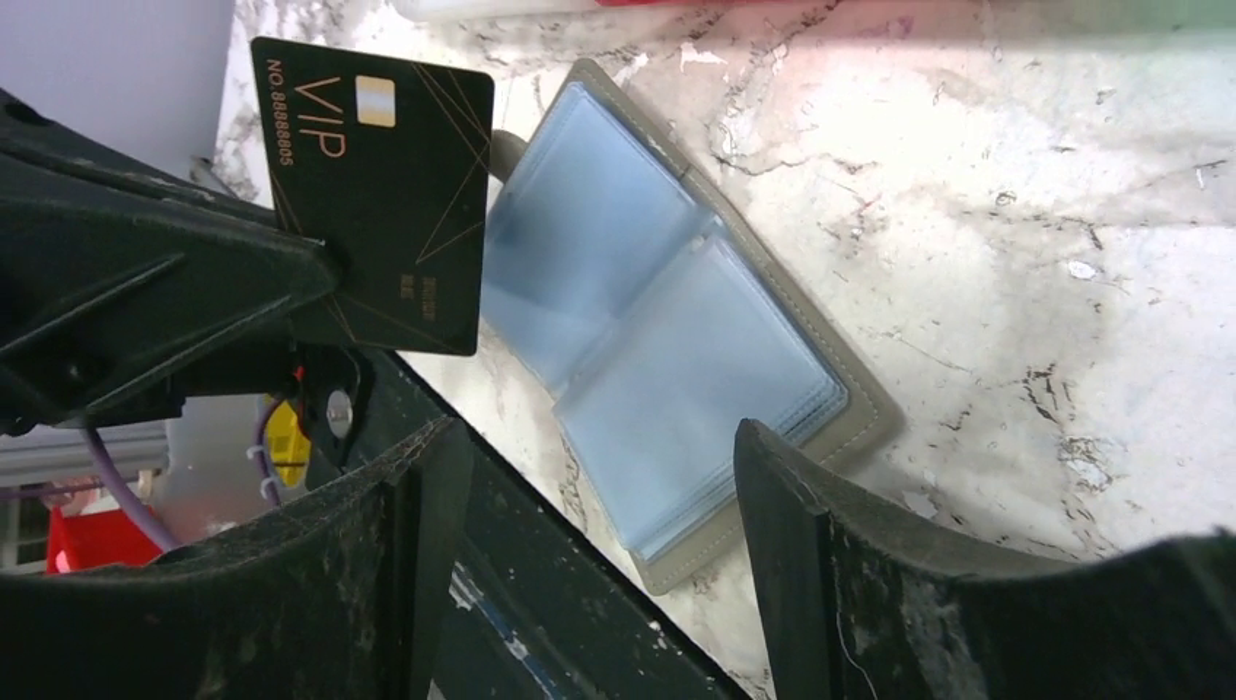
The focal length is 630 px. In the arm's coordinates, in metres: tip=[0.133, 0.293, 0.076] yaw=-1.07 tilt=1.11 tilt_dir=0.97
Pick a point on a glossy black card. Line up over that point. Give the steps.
Glossy black card: at (375, 120)
Where the gripper would land: (746, 421)
Error right in the image ≈ -0.037 m
Error up in the image ≈ 0.075 m
Image right, in the arm's axes = (cos(yaw), sin(yaw)) = (cos(-1.07), sin(-1.07)) = (0.480, -0.877)
Image up, in the arm's axes = (-sin(yaw), cos(yaw)) = (0.877, 0.480)
Move = error right × image right + error up × image up = -0.037 × (0.480, -0.877) + 0.075 × (0.877, 0.480) = (0.048, 0.068) m
New position = tip + move = (0.133, 0.293) + (0.048, 0.068) = (0.181, 0.361) m
Length of the move = √(0.048² + 0.068²) = 0.083 m
Lined up before moving (within 0.02 m)? 0.083 ≥ 0.02, so no
